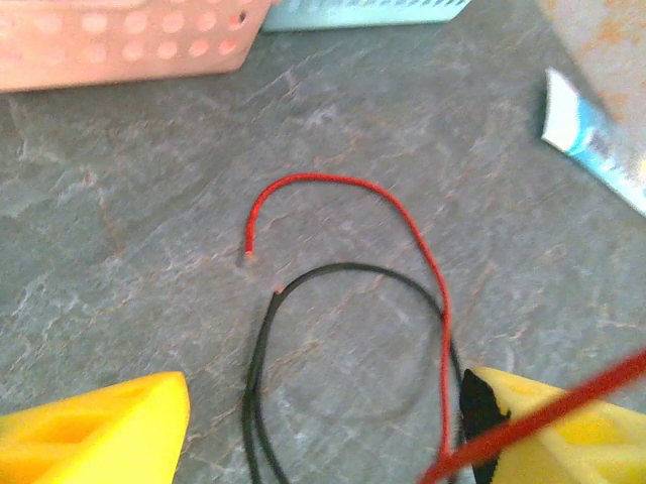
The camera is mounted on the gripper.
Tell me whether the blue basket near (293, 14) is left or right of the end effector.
left
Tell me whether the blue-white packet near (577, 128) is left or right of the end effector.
right
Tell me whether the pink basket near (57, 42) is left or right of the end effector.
left
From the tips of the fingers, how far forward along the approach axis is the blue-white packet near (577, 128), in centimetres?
approx. 27.4 centimetres
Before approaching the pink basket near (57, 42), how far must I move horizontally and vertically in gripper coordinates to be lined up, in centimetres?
left 9.8 centimetres; up 7.5 centimetres
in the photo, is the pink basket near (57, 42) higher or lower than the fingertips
higher
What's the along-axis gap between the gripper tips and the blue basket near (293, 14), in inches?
approx. 7.5 inches
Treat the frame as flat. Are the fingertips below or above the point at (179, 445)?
above
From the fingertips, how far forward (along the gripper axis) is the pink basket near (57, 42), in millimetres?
approx. 91 millimetres
